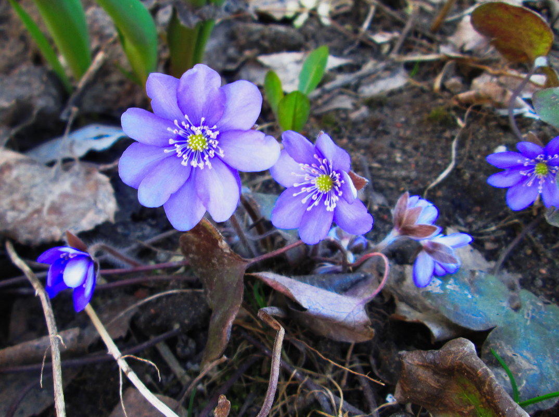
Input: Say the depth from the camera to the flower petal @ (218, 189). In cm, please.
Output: 10.5
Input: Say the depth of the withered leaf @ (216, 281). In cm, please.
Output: 11.9
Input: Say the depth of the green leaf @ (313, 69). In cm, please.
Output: 15.5
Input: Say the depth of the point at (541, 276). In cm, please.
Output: 12.8
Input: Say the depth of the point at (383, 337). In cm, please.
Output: 12.5
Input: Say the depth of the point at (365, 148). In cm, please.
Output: 15.6
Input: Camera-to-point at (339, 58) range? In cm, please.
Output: 18.0
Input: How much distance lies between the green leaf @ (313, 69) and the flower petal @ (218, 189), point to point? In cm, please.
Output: 6.4
